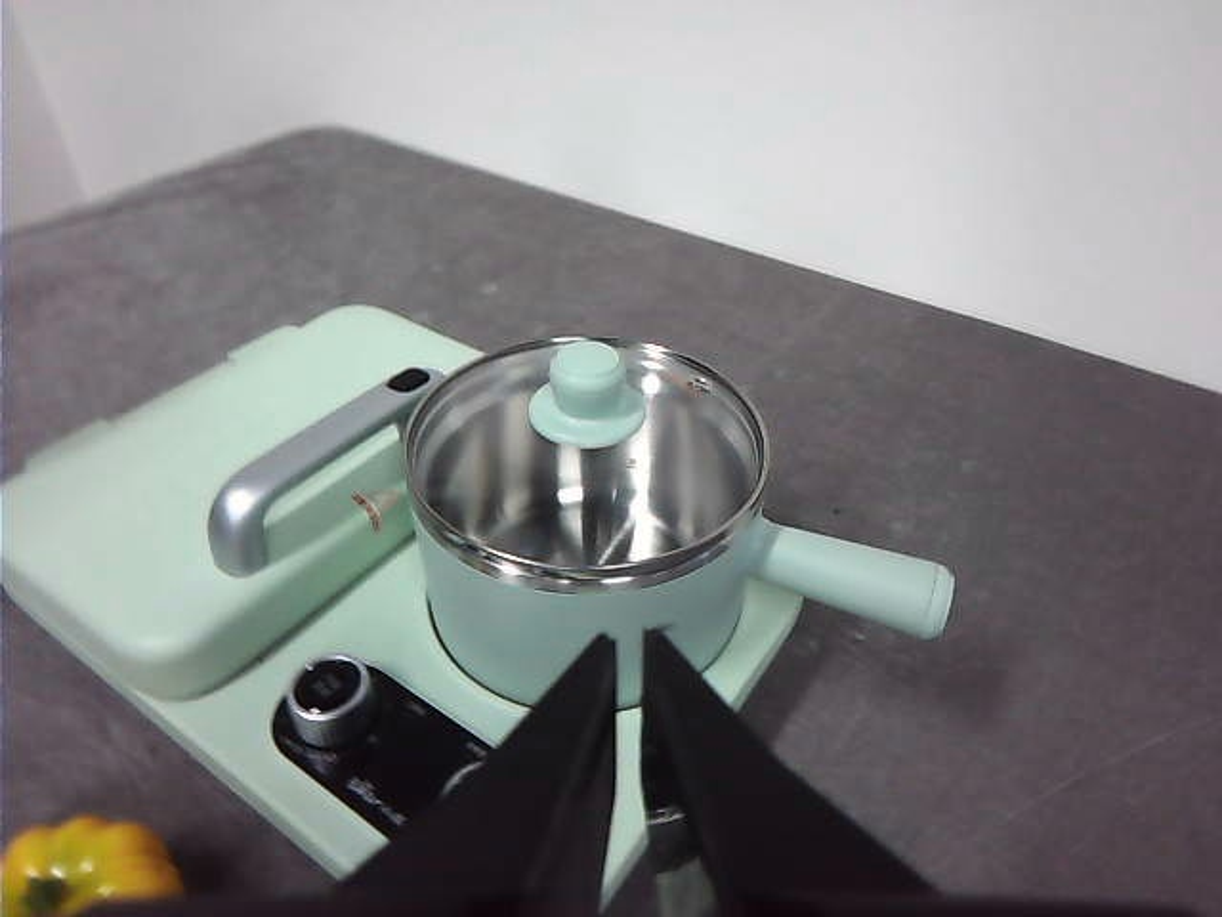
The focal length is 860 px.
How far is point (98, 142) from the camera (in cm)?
137.4
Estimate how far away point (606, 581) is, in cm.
31.7
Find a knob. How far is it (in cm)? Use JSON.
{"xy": [333, 702], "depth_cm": 35.1}
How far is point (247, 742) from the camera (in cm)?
35.7
